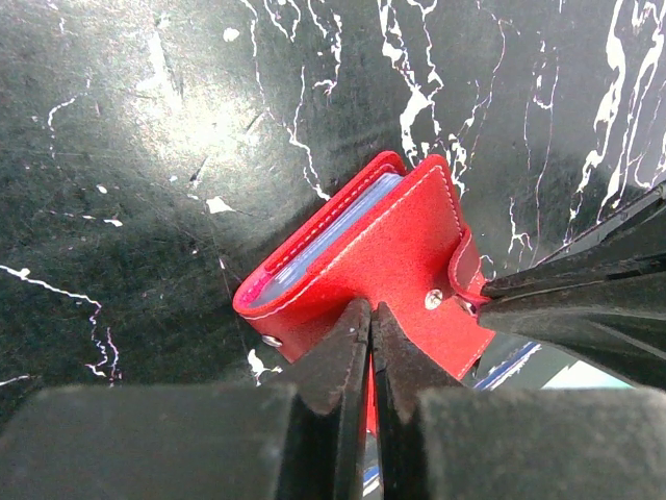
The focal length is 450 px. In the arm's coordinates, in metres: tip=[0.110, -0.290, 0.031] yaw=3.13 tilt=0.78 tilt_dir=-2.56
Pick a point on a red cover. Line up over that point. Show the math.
Red cover: at (407, 254)
Spot straight below the gripper: (336, 286)
Error right in the image ≈ 0.015 m
Error up in the image ≈ 0.016 m
Image right, in the arm's axes = (cos(yaw), sin(yaw)) = (cos(3.13), sin(3.13)) = (-1.000, 0.012)
Image up, in the arm's axes = (-sin(yaw), cos(yaw)) = (-0.012, -1.000)
Move = error right × image right + error up × image up = 0.015 × (-1.000, 0.012) + 0.016 × (-0.012, -1.000) = (-0.015, -0.016) m
Goal = tip + move = (0.110, -0.290) + (-0.015, -0.016) = (0.095, -0.306) m
Length of the move = √((-0.015)² + (-0.016)²) = 0.022 m
Lined up before the move (within 0.02 m)? 0.022 ≥ 0.02, so no
